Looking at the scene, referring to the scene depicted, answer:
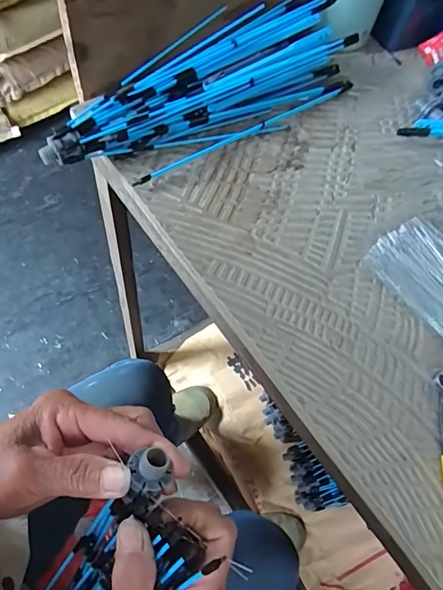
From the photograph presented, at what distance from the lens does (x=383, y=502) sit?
0.301 meters

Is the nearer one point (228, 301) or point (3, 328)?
point (228, 301)

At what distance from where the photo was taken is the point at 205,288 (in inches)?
14.81

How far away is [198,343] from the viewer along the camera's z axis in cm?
99.7

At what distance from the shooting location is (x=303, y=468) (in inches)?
30.89

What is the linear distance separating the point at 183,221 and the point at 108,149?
0.314 feet

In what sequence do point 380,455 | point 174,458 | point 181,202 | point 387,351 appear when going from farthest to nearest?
1. point 181,202
2. point 387,351
3. point 380,455
4. point 174,458

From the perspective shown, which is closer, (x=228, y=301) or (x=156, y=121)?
(x=228, y=301)

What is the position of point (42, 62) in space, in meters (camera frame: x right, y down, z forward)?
(-0.506, -0.641, 1.318)

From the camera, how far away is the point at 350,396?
1.114ft

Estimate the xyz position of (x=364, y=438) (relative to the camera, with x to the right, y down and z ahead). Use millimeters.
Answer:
(102, 105, 324)

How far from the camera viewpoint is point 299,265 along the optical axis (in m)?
0.397

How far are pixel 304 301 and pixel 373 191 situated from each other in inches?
5.61

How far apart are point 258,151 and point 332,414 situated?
261mm

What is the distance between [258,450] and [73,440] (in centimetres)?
69.4

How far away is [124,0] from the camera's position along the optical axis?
0.420 m

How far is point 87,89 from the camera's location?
46.5 cm

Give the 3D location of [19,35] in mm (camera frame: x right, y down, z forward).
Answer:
(-534, -671, 1239)

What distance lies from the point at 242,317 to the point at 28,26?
4.100ft

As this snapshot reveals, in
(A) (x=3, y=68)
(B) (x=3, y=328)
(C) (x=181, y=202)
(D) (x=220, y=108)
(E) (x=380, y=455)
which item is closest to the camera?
(E) (x=380, y=455)

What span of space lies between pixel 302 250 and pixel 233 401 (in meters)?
0.553

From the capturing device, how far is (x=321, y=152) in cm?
46.9

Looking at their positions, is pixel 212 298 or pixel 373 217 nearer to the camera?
pixel 212 298
